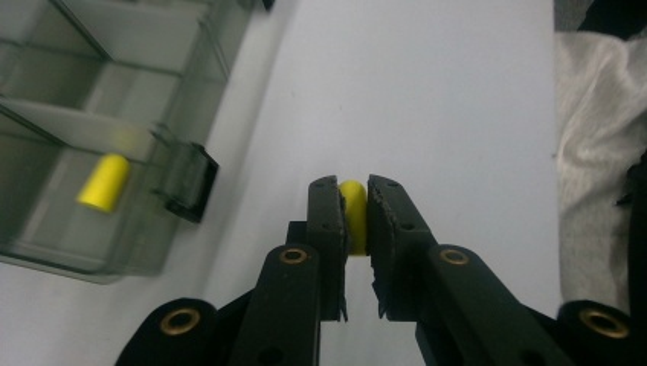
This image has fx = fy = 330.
checking depth order, the point at column 325, row 67 or the point at column 418, row 266 nearer the camera? Answer: point at column 418, row 266
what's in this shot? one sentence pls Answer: A black two-fingered gripper holds a small yellow piece over a white surface, with a clear divided container holding another yellow piece on the left.
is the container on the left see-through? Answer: Yes, the container on the left is see-through.
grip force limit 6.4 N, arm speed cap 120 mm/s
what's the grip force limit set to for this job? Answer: 6.4 N
Depth reading at the yellow plug near column 106, row 183 in mm? Answer: 138
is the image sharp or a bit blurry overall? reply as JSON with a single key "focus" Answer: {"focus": "a bit blurry"}
The yellow plug near column 106, row 183 is how far from the point at column 200, row 229 in mm? Answer: 43
In this picture, how far from the camera is the point at column 200, row 229 in mm? Answer: 146
